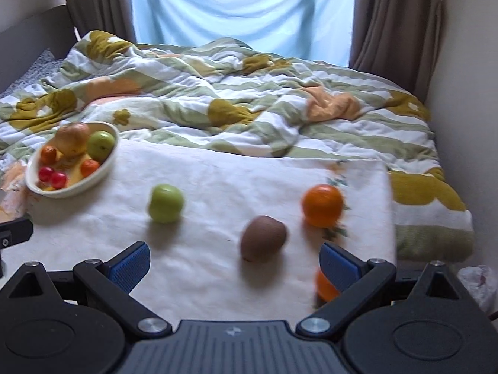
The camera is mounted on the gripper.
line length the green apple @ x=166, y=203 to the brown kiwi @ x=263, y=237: 12.7 cm
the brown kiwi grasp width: 4.7 cm
